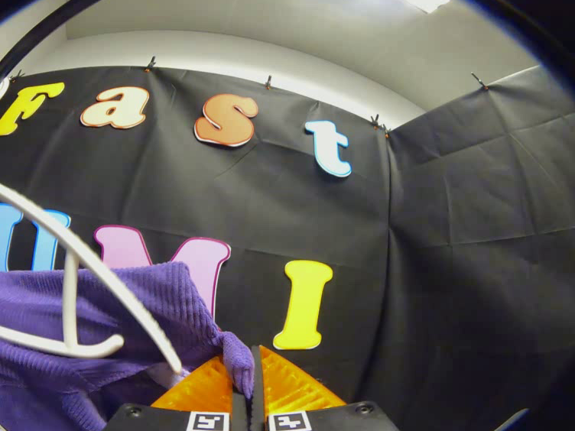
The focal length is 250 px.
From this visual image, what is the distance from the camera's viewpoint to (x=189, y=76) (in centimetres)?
75.4

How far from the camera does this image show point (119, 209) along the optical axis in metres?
0.518

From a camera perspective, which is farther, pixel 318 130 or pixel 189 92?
pixel 318 130

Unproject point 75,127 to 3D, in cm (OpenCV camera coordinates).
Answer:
(-63.9, -34.5, 50.3)

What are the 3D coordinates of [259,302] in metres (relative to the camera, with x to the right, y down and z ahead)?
(-0.070, 0.266, 0.614)

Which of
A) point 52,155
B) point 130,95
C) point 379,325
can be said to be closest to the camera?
point 52,155

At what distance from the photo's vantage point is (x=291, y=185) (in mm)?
769

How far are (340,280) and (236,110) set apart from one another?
2.418ft

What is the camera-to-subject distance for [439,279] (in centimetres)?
68.9

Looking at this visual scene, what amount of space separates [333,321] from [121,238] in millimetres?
673

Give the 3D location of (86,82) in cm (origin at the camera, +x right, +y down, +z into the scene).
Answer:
(-72.2, -62.5, 55.7)

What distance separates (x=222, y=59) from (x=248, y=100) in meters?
0.866

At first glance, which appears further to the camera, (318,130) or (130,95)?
(318,130)

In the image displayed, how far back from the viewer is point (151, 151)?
0.601 m

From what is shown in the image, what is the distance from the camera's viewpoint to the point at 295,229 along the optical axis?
726 mm

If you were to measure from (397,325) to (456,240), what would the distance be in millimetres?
392

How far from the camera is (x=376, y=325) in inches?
30.60

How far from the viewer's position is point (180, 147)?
25.43 inches

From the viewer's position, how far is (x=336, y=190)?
846 mm

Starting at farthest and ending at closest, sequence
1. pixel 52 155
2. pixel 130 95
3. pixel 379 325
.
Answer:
pixel 379 325
pixel 130 95
pixel 52 155

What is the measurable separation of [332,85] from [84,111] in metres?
1.620

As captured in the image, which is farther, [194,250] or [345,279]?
[345,279]

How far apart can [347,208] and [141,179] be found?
0.665 metres
